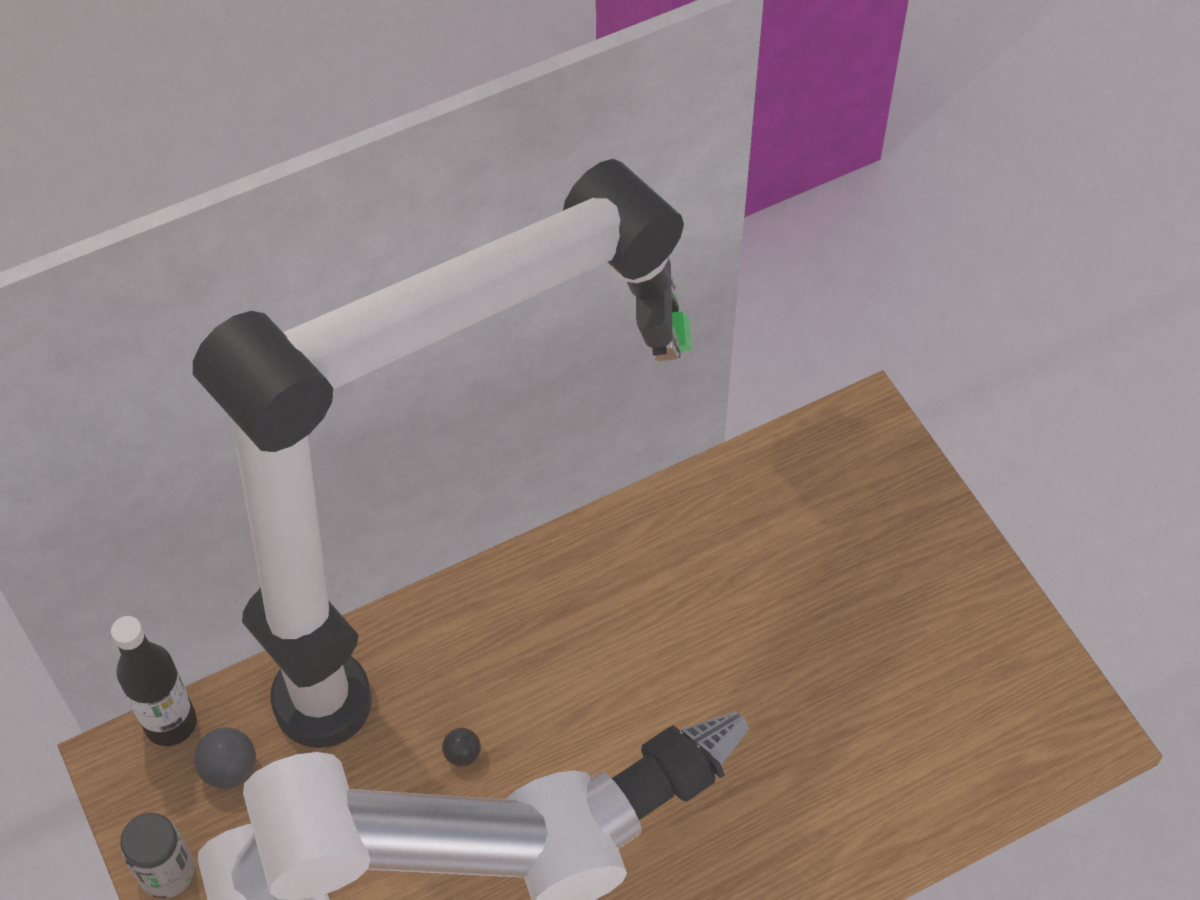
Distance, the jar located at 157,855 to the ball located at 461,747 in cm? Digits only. 34
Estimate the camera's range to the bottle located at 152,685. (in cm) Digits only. 205
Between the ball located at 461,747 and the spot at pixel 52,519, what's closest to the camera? ball located at 461,747
